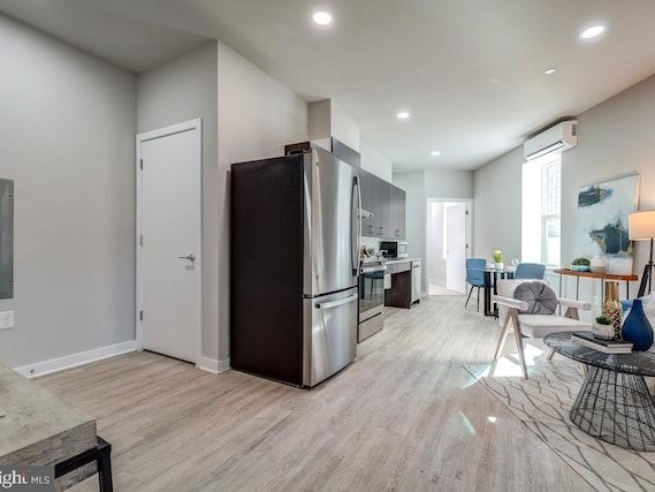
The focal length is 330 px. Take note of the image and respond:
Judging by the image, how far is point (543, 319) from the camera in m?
2.78

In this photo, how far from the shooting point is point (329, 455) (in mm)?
1715

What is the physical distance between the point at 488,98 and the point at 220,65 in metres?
2.91

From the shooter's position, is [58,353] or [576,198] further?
[576,198]

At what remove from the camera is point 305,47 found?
112 inches

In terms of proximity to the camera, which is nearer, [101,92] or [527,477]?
[527,477]

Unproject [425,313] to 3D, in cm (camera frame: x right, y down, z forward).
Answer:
(157, 108, 523)

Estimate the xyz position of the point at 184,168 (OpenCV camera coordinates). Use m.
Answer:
(-1.28, -0.70, 3.07)

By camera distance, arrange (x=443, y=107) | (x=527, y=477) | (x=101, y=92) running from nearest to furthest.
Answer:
(x=527, y=477) < (x=101, y=92) < (x=443, y=107)

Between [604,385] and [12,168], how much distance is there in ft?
15.4

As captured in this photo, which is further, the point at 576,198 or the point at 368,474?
the point at 576,198

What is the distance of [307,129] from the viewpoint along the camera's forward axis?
4.01m

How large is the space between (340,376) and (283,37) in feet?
9.22

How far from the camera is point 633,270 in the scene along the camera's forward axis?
3372mm

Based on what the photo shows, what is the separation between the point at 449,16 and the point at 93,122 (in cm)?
314

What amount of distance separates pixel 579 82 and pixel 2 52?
5104mm

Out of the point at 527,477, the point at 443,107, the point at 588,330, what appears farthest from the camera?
the point at 443,107

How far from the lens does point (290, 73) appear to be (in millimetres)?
3299

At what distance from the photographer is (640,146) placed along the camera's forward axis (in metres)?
3.34

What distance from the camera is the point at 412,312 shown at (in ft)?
17.5

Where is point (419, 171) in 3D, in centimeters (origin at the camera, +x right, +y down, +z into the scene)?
(210, -169, 740)

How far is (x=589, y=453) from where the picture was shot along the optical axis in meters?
1.67

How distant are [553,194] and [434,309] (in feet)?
8.51
